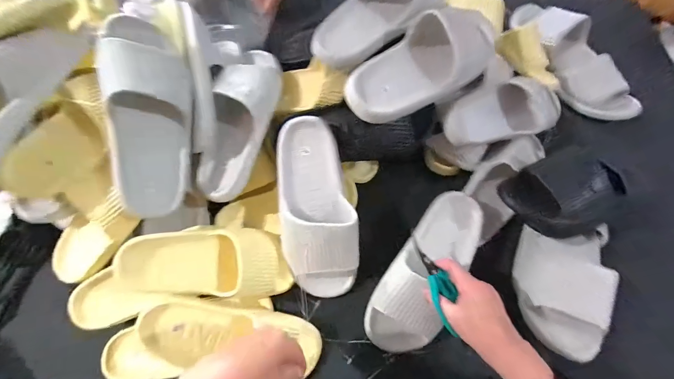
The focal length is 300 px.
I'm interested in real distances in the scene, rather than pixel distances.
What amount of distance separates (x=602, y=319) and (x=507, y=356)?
0.176 m

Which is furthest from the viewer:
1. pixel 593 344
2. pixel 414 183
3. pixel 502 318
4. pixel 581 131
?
pixel 581 131

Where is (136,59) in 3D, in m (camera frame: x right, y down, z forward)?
(-0.264, -0.171, 0.401)

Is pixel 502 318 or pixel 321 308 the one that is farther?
pixel 321 308

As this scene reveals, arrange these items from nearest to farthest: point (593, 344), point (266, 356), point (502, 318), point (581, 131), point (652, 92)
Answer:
point (266, 356) < point (502, 318) < point (593, 344) < point (581, 131) < point (652, 92)

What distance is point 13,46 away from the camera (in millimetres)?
372

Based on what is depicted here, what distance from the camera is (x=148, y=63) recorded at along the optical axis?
1.346 feet

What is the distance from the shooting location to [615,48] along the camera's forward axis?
1142 millimetres

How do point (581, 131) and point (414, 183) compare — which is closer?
point (414, 183)

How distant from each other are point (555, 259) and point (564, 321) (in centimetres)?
8.7

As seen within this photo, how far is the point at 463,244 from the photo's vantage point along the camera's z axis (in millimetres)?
484

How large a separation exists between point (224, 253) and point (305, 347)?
7.37 inches

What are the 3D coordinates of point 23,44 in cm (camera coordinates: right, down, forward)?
(-39.5, -18.3, 38.4)

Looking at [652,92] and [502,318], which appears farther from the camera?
[652,92]

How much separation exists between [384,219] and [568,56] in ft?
2.103

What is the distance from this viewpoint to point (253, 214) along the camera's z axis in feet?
1.806

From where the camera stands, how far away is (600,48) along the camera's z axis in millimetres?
1216

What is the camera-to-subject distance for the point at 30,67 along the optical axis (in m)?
0.388

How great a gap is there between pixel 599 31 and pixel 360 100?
1.392 metres

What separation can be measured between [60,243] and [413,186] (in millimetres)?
604

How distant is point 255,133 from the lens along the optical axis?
19.29 inches

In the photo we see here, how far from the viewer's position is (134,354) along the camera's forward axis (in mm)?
448

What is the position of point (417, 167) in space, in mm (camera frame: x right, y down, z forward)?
(158, -43, 600)
